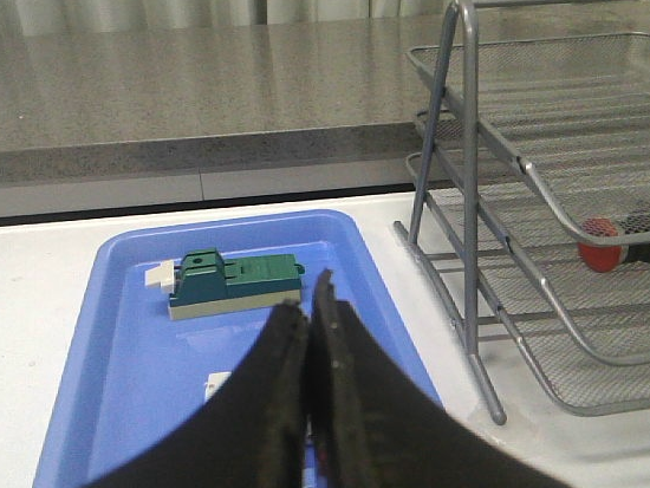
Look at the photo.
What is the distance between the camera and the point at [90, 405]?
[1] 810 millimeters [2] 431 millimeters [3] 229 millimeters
2
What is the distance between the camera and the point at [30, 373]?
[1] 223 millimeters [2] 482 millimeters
2
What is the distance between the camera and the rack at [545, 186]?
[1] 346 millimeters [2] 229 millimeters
1
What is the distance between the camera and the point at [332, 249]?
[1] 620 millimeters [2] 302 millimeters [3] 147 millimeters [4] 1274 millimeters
1
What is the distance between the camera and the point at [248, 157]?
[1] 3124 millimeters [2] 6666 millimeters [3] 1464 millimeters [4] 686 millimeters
4
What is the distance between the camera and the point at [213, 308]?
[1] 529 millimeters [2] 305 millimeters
1
